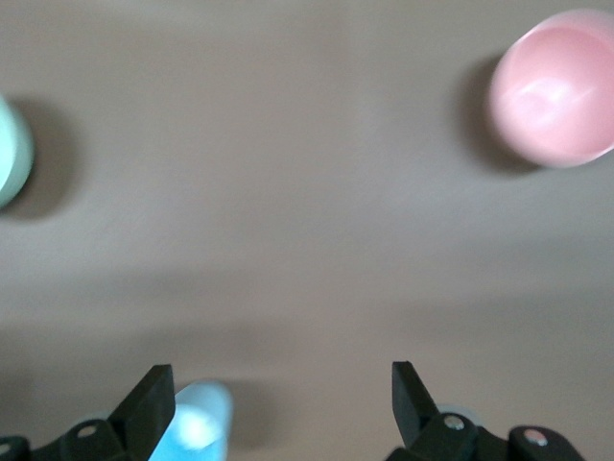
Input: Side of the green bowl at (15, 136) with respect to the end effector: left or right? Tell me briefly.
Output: Going by the photo, left.
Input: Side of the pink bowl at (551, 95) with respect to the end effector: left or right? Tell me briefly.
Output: Going by the photo, right.
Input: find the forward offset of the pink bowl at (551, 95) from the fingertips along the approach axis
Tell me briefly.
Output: Estimated 23.6 centimetres.
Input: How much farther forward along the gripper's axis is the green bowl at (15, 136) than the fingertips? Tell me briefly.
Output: Something like 20.6 centimetres.
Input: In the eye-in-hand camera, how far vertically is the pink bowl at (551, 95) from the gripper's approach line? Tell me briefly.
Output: That's 17.4 centimetres up, gripper frame.
